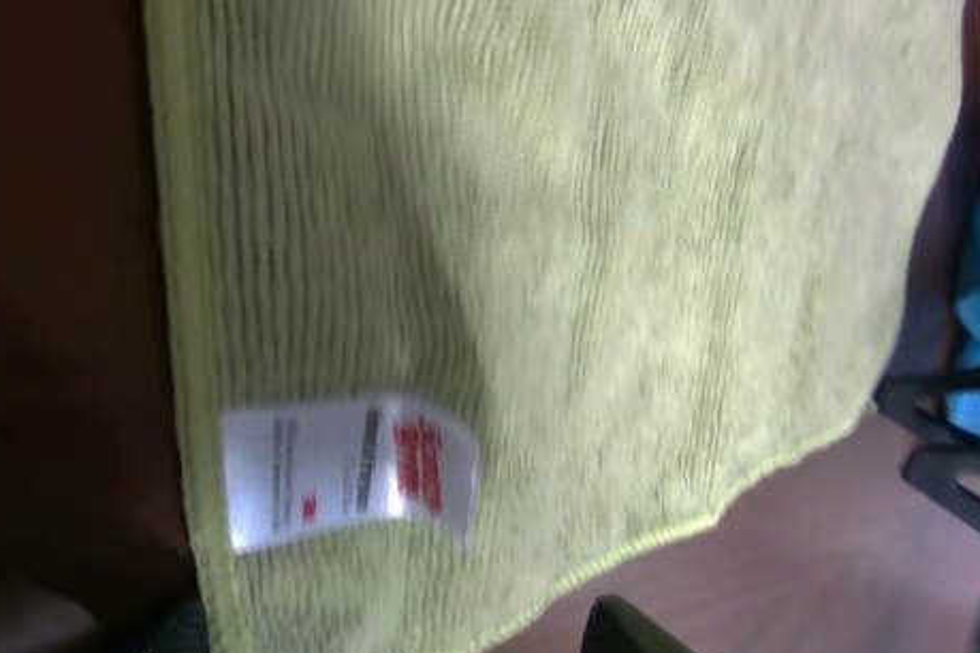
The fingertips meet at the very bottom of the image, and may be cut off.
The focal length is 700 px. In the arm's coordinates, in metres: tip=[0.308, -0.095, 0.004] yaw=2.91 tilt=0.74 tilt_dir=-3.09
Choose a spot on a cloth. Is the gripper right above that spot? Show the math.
Cloth: at (541, 212)
Where the gripper would land: (318, 587)
Error right in the image ~ 0.049 m
Error up in the image ~ 0.056 m
Image right, in the arm's axes = (cos(yaw), sin(yaw)) = (cos(2.91), sin(2.91)) = (-0.973, 0.230)
Image up, in the arm's axes = (-sin(yaw), cos(yaw)) = (-0.230, -0.973)
Move = error right * image right + error up * image up = 0.049 * (-0.973, 0.230) + 0.056 * (-0.230, -0.973) = (-0.061, -0.043) m
New position = tip + move = (0.308, -0.095) + (-0.061, -0.043) = (0.247, -0.138) m
Length of the move = sqrt((-0.061)**2 + (-0.043)**2) = 0.075 m
Lined up (within 0.02 m)? 0.075 >= 0.02, so no
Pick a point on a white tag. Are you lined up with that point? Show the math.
White tag: at (336, 462)
Where the gripper would land: (318, 587)
Error right in the image ~ 0.004 m
Error up in the image ~ 0.019 m
Image right, in the arm's axes = (cos(yaw), sin(yaw)) = (cos(2.91), sin(2.91)) = (-0.973, 0.230)
Image up, in the arm's axes = (-sin(yaw), cos(yaw)) = (-0.230, -0.973)
Move = error right * image right + error up * image up = 0.004 * (-0.973, 0.230) + 0.019 * (-0.230, -0.973) = (-0.008, -0.018) m
New position = tip + move = (0.308, -0.095) + (-0.008, -0.018) = (0.300, -0.113) m
Length of the move = sqrt((-0.008)**2 + (-0.018)**2) = 0.01970 m
Lined up (within 0.02 m)? 0.01970 < 0.02, so yes
